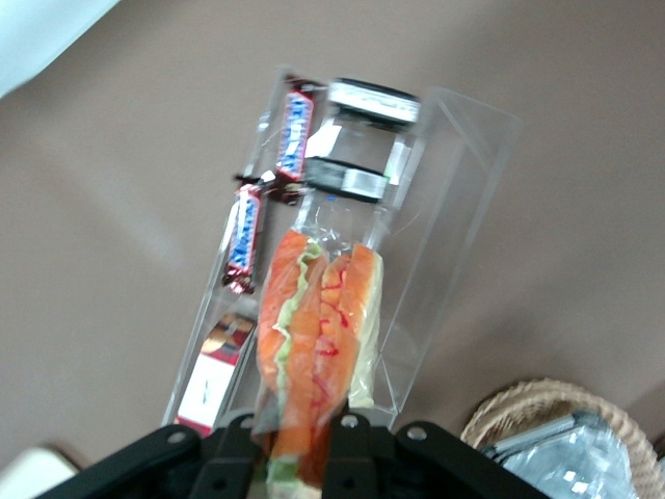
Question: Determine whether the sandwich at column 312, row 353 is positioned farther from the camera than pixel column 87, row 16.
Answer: Nope.

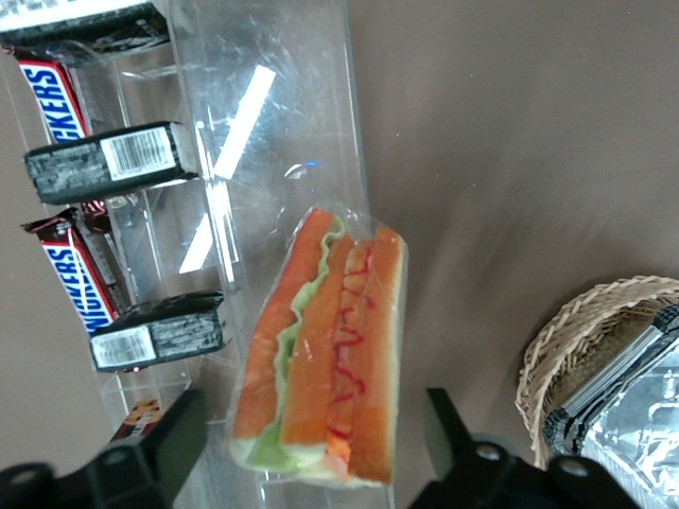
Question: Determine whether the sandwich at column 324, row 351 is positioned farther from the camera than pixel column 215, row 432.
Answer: Nope.

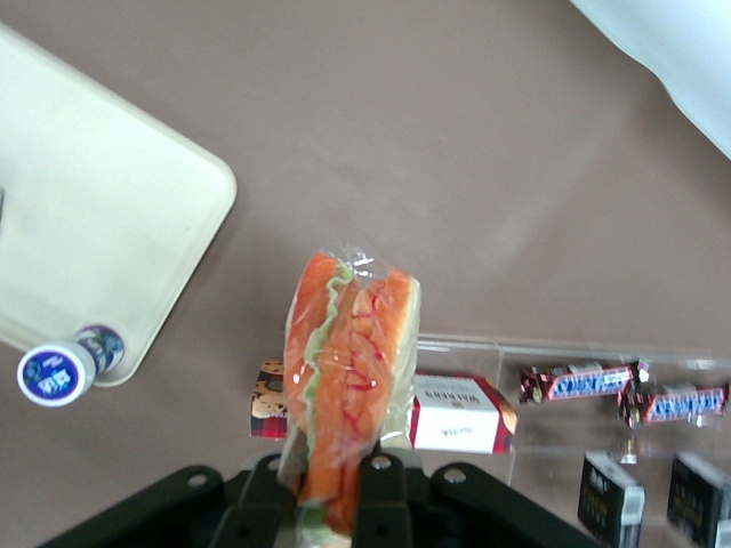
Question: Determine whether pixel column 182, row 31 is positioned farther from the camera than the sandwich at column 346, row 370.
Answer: Yep.

